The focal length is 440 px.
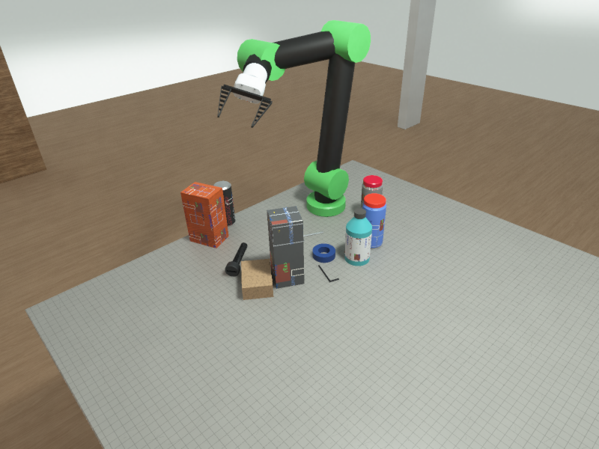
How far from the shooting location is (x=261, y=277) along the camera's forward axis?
3.523ft

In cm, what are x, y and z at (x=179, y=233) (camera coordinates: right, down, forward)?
(-76.0, 5.9, 276.7)

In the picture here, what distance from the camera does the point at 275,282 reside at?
3.555 feet

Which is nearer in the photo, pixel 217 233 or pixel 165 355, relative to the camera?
pixel 165 355

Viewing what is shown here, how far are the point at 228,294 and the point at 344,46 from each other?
701 mm

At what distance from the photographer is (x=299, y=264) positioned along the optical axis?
3.512 feet

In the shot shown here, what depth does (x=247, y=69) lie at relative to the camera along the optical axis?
113.0cm

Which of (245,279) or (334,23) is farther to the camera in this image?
(334,23)

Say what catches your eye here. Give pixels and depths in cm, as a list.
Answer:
- box (205, 214): 118.9 cm
- bottle (358, 239): 111.6 cm
- jar (376, 216): 116.5 cm

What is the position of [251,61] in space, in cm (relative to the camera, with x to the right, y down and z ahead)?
(-12.6, -42.6, 114.5)

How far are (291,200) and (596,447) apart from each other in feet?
3.287

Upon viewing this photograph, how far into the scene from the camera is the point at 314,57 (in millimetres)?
1180

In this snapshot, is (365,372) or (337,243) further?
(337,243)

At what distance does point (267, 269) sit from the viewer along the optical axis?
110.0cm

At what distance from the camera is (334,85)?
3.957ft

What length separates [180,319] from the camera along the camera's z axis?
39.90 inches

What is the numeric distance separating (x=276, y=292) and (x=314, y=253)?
6.61 inches

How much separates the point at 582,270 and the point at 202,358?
38.25 inches
